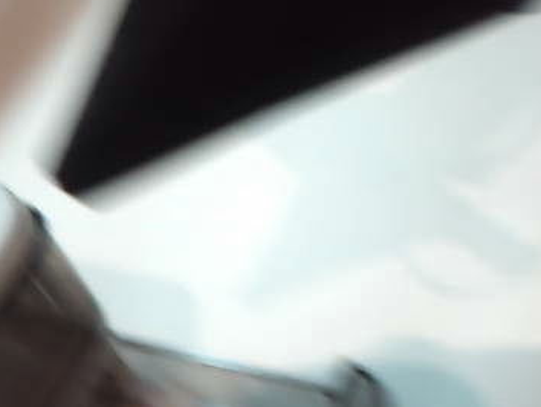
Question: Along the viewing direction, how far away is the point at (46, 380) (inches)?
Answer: 7.2 in.

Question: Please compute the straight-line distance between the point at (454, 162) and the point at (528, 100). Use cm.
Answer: 5.4 cm.

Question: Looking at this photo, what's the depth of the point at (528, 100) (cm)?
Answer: 36.0 cm.

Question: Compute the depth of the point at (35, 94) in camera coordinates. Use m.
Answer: 0.465 m.

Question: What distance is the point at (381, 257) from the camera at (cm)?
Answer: 31.7 cm.

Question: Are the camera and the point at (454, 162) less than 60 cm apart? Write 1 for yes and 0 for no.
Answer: 1

